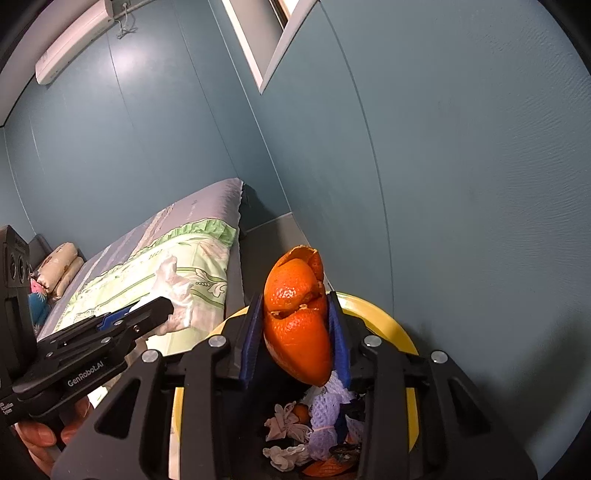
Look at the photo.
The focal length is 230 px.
From the yellow-rimmed bin located at (x=381, y=314) to the surface at (x=451, y=260) it is 0.106 meters.
Looking through the camera, the yellow-rimmed bin located at (x=381, y=314) is about 0.217 meters away.
For the bed located at (x=148, y=266) versus the orange peel located at (x=297, y=321), the deeper object is the bed.
